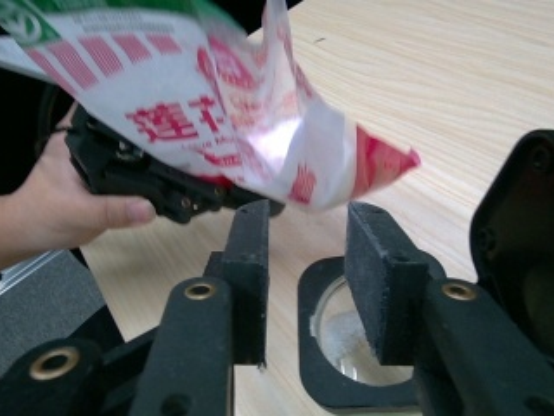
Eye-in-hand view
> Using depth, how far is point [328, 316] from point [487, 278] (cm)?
7.7 centimetres
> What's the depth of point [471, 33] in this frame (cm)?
42.2 centimetres
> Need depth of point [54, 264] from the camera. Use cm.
124.7 centimetres
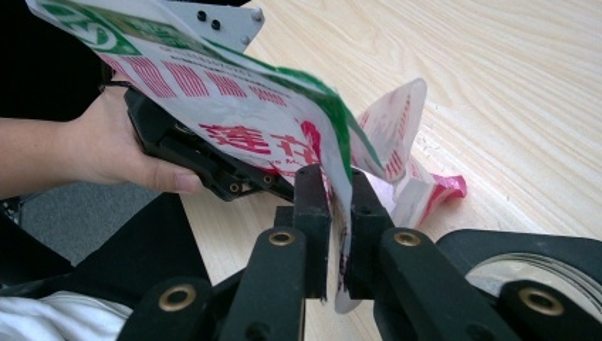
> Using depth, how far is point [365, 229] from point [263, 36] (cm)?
34.4 centimetres
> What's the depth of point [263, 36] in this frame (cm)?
36.7 centimetres
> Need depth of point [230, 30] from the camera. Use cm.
14.8 centimetres
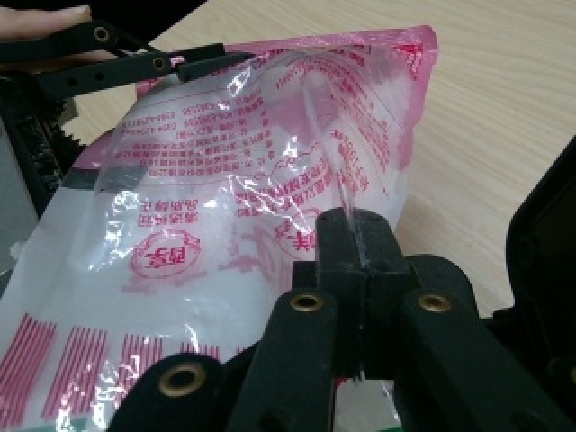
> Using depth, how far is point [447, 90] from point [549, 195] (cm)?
21.1 centimetres
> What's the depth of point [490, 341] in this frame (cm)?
5.8 centimetres
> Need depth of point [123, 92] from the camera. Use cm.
42.1 centimetres
